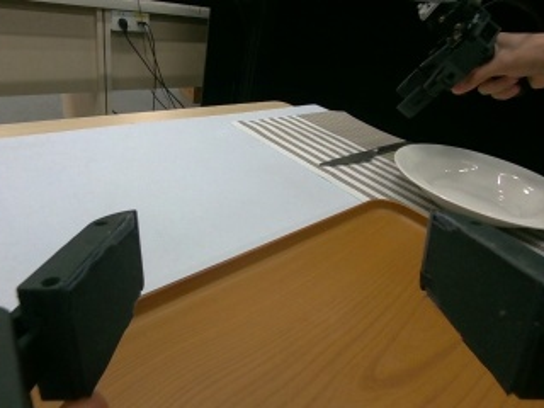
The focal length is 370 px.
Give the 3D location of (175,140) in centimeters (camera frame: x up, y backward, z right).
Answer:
(8.5, -48.9, -12.9)

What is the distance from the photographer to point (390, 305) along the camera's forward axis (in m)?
0.28

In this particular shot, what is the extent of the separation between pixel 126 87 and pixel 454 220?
76.72 inches

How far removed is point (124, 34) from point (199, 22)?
40.9cm

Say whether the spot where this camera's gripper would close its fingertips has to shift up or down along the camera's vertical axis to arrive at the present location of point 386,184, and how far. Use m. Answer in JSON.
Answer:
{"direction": "up", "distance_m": 0.033}

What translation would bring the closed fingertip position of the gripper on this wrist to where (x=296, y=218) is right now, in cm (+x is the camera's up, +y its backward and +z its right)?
(-0.7, -26.2, 2.1)

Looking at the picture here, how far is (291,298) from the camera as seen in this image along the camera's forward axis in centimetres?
27.0

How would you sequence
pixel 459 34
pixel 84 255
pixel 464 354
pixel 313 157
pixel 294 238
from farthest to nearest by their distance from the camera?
1. pixel 313 157
2. pixel 459 34
3. pixel 294 238
4. pixel 464 354
5. pixel 84 255

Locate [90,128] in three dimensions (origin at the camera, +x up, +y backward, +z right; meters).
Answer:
(0.099, -0.472, -0.238)

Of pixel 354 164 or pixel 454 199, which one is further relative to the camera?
pixel 354 164

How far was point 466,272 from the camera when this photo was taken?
0.09m

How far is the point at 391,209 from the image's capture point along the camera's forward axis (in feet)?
1.34

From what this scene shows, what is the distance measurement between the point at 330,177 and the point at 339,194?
43 millimetres

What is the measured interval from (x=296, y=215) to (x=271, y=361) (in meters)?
0.18

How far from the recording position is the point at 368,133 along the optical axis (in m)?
0.67

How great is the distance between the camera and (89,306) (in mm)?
68

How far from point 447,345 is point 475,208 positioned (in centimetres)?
21.1

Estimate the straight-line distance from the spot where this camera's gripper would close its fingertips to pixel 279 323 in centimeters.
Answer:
15.2

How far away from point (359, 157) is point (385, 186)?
8.4 cm

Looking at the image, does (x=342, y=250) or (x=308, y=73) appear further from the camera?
(x=308, y=73)

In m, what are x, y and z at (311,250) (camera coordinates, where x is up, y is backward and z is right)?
(-0.041, -0.325, 0.034)

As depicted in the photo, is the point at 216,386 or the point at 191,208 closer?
the point at 216,386

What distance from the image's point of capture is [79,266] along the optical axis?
67mm

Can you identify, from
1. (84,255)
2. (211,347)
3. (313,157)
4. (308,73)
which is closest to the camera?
(84,255)

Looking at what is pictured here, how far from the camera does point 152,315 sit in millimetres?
231

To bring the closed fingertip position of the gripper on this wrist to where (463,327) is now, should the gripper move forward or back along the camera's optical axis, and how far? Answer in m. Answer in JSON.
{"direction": "back", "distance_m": 0.027}

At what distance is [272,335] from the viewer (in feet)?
0.78
